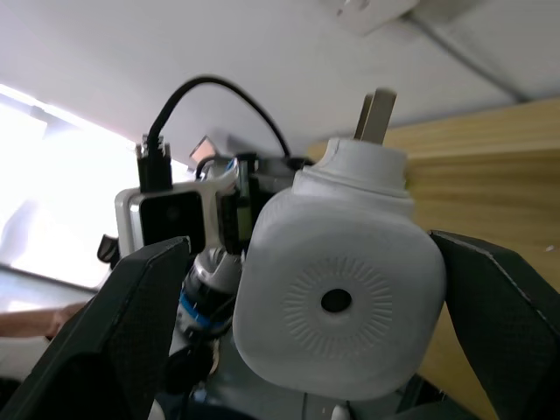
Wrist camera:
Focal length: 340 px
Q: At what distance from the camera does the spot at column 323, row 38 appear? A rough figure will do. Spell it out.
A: four hundred thirty-two millimetres
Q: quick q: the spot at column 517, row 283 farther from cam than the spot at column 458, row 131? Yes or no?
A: no
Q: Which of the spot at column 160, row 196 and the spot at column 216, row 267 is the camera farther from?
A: the spot at column 216, row 267
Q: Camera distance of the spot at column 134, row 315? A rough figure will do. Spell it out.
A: sixty-five millimetres
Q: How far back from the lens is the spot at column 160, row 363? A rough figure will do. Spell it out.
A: seventy-nine millimetres
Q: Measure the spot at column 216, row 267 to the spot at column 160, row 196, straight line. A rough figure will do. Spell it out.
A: one hundred fifty-six millimetres
